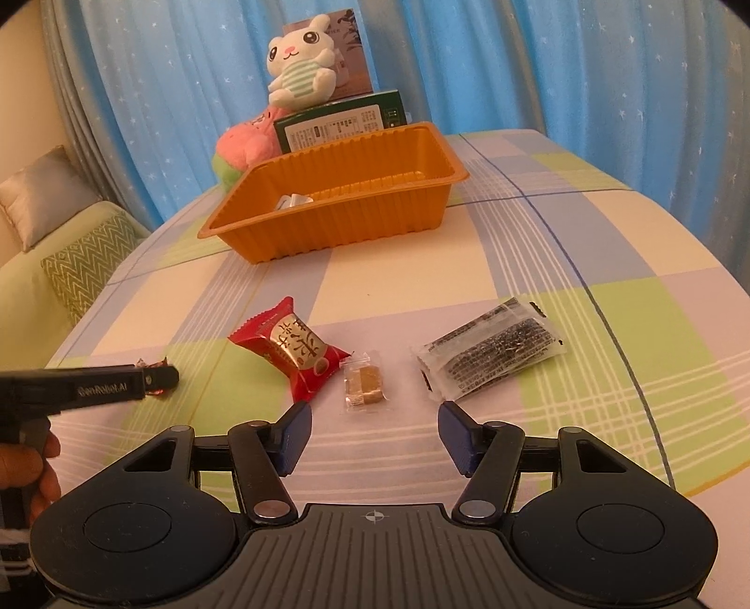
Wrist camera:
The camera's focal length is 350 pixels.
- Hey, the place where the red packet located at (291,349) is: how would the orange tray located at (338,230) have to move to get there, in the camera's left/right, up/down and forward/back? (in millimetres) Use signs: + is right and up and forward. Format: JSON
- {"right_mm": -14, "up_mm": -108, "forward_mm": -130}
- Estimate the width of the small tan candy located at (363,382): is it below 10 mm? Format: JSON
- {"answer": false}
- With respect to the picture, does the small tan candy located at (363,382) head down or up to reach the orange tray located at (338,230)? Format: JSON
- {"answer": "up"}
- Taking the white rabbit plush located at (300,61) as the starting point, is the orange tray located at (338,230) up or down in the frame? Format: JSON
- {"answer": "down"}
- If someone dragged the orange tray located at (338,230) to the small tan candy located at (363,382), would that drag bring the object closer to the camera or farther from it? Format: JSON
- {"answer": "closer"}
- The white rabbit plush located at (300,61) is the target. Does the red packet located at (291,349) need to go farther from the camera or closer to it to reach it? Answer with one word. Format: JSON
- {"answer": "farther"}
